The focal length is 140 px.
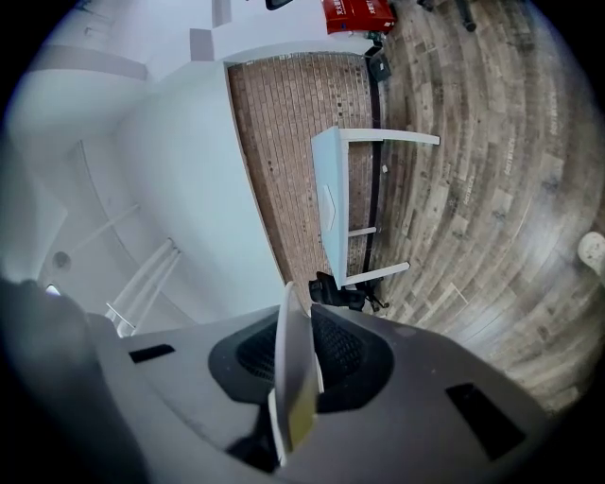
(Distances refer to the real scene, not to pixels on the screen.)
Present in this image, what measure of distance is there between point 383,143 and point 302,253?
1.741 metres

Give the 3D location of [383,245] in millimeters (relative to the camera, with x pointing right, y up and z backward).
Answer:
(1055, -89, -1762)

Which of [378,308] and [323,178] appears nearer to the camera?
[323,178]

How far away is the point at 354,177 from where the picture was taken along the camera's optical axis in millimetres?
1523

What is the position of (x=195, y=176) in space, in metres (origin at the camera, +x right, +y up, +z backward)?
(-1.142, 0.655, -1.220)

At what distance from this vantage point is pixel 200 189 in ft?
4.287

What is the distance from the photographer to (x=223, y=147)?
3.685 feet

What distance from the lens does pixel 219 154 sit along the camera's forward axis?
1.150 metres

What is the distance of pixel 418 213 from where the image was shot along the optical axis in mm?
1046

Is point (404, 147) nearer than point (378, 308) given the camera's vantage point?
Yes

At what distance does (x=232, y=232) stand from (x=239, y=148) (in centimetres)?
94.1

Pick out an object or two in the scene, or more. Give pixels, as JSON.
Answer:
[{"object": "table", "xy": [326, 213]}, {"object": "plate", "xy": [296, 364]}]

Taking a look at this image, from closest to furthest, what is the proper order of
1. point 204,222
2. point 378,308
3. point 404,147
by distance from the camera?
point 404,147 < point 204,222 < point 378,308

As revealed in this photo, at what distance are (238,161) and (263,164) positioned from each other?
26.1 cm

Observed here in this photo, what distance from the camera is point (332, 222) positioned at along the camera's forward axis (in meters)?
1.029

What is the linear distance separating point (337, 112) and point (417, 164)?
0.913m

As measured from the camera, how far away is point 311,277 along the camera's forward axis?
2.409m

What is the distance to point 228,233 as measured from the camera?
163.7cm
